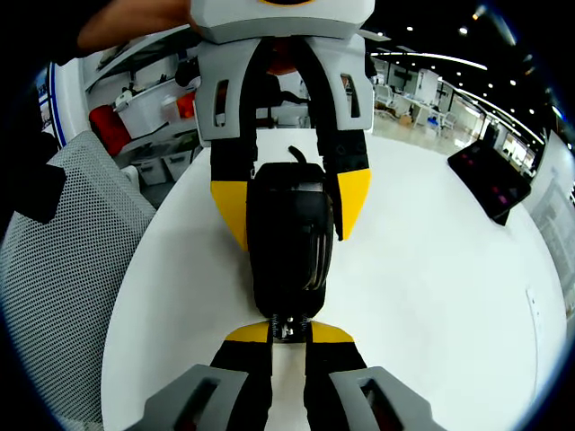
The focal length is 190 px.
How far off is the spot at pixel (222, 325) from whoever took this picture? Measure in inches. 5.0 in
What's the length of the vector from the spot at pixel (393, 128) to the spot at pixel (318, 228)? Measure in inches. 135.0 in
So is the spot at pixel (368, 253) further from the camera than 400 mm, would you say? no
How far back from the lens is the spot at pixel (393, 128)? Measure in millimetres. 2533 mm
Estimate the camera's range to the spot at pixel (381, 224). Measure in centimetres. 20.1 cm
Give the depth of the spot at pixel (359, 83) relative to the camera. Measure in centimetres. 7.9 cm
